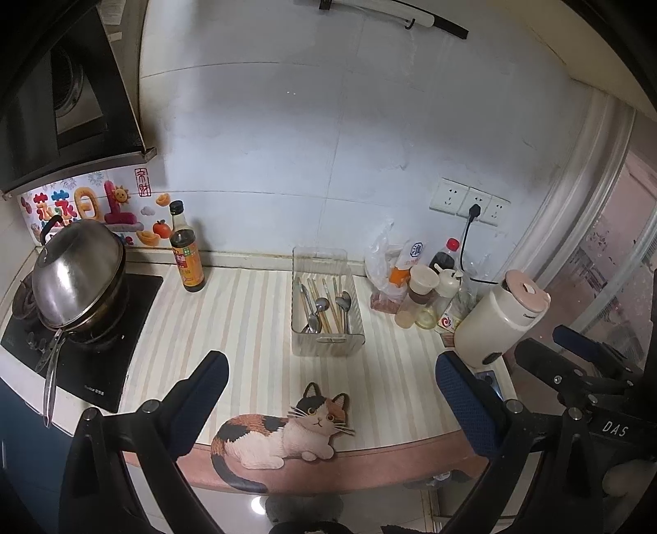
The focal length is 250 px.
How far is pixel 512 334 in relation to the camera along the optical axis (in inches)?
18.09

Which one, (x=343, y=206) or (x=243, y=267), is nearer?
(x=343, y=206)

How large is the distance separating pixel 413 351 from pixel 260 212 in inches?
19.97

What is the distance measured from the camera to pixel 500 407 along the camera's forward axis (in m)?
0.068

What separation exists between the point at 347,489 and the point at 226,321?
45.5 cm

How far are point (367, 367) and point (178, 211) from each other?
1.759 feet

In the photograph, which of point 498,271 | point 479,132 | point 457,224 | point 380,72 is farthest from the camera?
point 498,271

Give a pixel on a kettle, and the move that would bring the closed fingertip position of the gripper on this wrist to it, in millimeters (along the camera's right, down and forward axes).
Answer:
[497,325], offset (381, 70, 346)

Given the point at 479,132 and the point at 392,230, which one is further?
the point at 392,230

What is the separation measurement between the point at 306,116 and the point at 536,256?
703 mm

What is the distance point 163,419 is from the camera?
0.203 ft

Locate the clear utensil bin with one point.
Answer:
(327, 343)

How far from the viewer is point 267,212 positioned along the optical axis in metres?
0.584

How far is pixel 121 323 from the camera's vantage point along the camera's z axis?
1.539ft

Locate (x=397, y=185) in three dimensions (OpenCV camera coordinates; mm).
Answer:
(158, -221, 551)

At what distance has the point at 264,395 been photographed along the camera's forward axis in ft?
1.496

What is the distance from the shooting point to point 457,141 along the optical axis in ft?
1.530

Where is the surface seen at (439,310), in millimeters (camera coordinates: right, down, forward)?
(282, 80, 602)

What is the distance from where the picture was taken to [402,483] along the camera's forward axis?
14.55 inches
